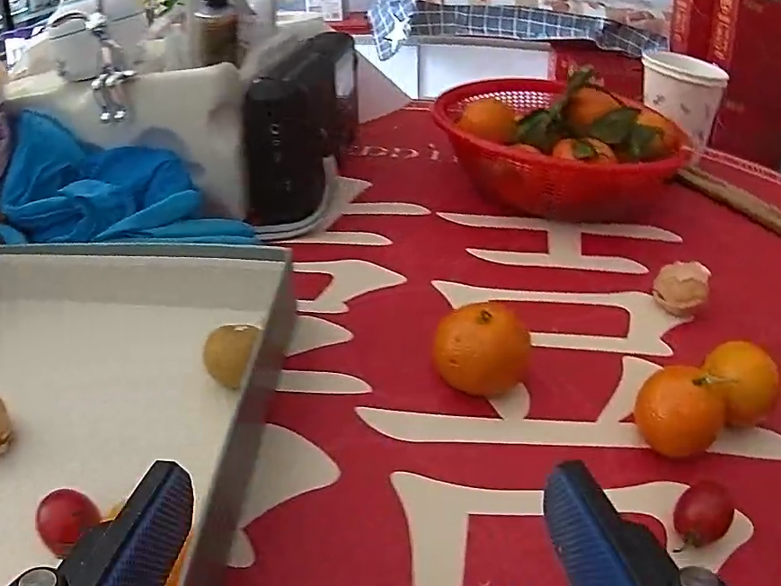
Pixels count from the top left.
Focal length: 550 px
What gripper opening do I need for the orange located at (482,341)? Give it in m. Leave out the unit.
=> 0.036
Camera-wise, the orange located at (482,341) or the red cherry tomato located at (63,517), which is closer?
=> red cherry tomato
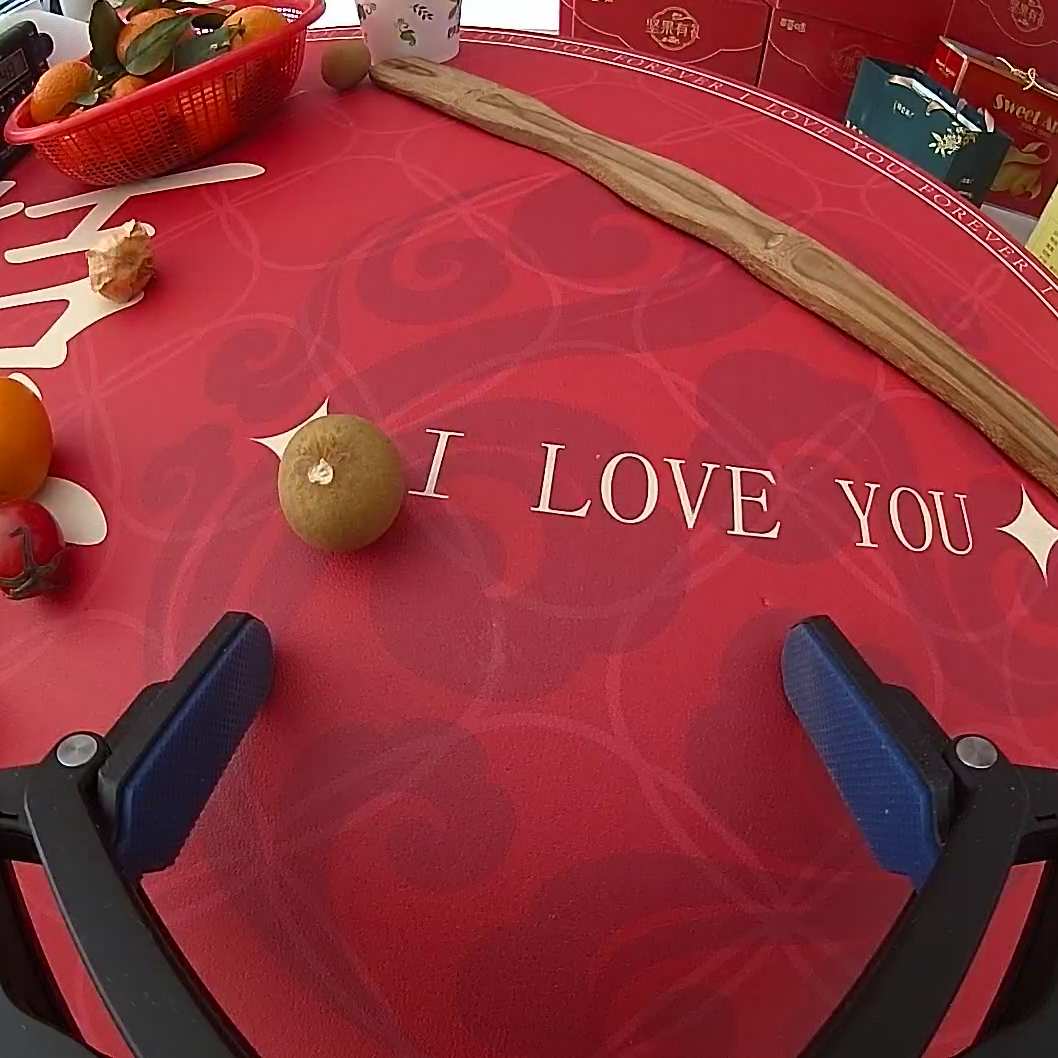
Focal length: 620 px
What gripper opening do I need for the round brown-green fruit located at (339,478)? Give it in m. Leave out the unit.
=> 0.024
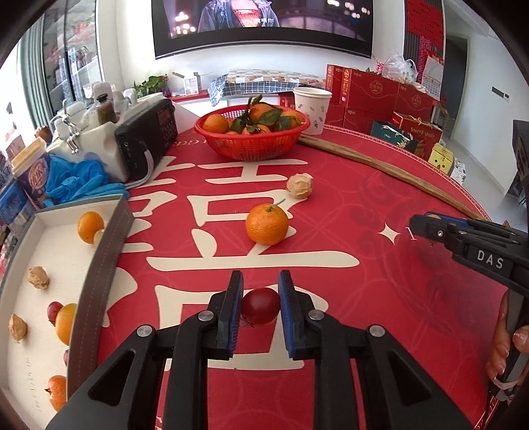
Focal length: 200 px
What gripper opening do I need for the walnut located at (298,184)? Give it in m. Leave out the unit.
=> 0.027
